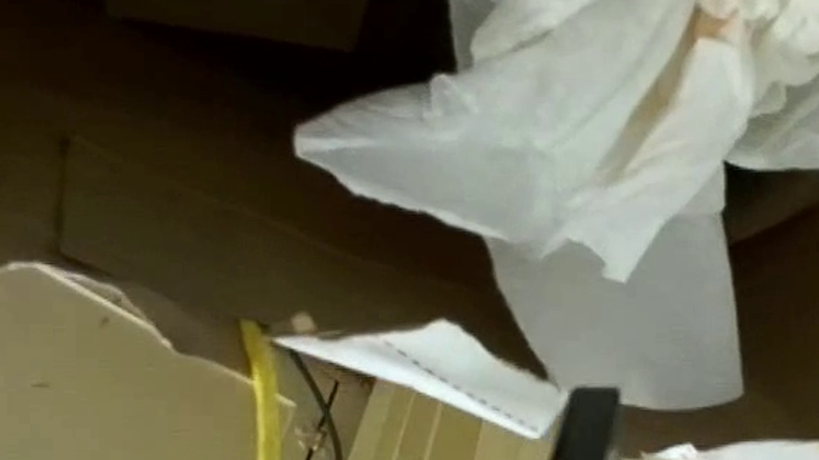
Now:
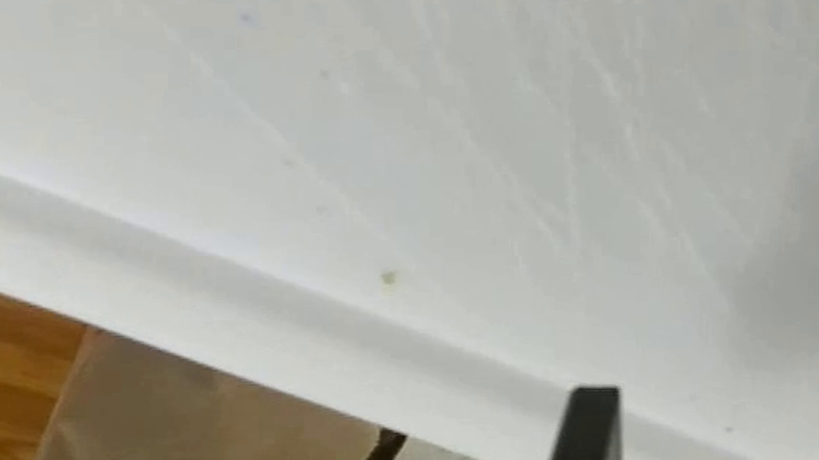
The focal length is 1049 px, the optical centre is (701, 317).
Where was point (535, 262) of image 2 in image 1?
out of view
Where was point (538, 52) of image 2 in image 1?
out of view
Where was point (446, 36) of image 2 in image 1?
out of view
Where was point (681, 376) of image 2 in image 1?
out of view
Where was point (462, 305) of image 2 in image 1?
out of view
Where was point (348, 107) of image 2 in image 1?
out of view
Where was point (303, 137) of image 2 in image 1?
out of view
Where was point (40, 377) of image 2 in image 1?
out of view
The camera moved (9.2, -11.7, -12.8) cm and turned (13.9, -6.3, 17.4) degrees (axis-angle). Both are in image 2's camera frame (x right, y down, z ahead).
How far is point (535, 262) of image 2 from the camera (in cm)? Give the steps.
Same point in image 1: out of view, so can't triangulate
Depth by eye: about 17.5 cm
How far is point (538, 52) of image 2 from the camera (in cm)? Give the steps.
Same point in image 1: out of view, so can't triangulate
Depth by eye: about 15.9 cm
